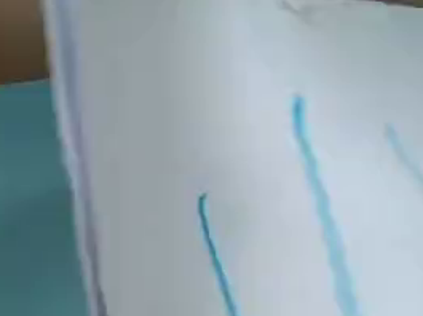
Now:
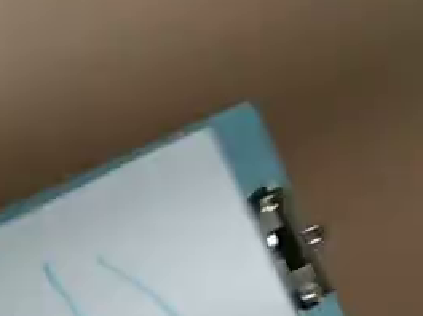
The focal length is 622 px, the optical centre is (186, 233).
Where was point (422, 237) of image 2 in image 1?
out of view
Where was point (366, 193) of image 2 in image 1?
out of view
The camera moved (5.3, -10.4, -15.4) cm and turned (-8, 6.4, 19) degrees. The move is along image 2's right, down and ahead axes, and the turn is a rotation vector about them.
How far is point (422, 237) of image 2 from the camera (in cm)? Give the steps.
Same point in image 1: out of view, so can't triangulate
Estimated depth ≈ 46.7 cm
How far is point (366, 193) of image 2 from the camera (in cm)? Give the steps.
Same point in image 1: out of view, so can't triangulate
Estimated depth ≈ 46.3 cm
